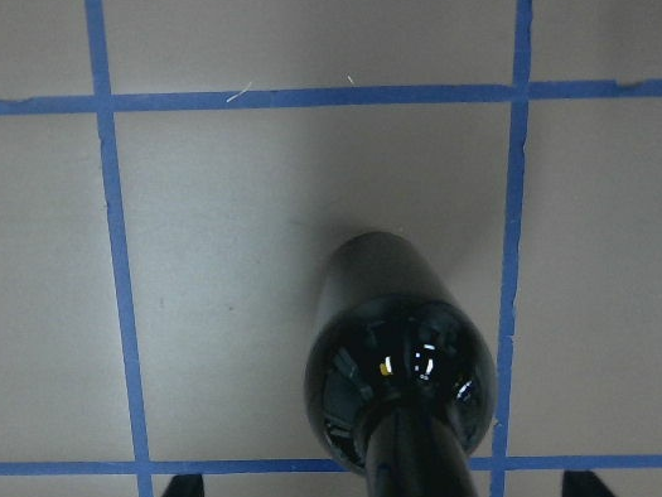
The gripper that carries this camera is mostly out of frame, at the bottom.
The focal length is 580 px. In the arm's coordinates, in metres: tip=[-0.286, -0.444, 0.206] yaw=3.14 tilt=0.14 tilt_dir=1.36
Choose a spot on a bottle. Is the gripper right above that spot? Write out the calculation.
Bottle: at (399, 374)
Spot straight below the gripper: (378, 485)
Gap right in the image ~ 0.008 m
Gap up in the image ~ 0.016 m
Image right, in the arm's axes = (cos(yaw), sin(yaw)) = (cos(3.14), sin(3.14)) = (-1.000, 0.002)
Image up, in the arm's axes = (-sin(yaw), cos(yaw)) = (-0.002, -1.000)
Move = gap right * image right + gap up * image up = 0.008 * (-1.000, 0.002) + 0.016 * (-0.002, -1.000) = (-0.008, -0.016) m
Target = tip + move = (-0.286, -0.444) + (-0.008, -0.016) = (-0.294, -0.460) m
Distance to move = sqrt((-0.008)**2 + (-0.016)**2) = 0.018 m
Lined up (within 0.02 m)? 0.018 < 0.02, so yes
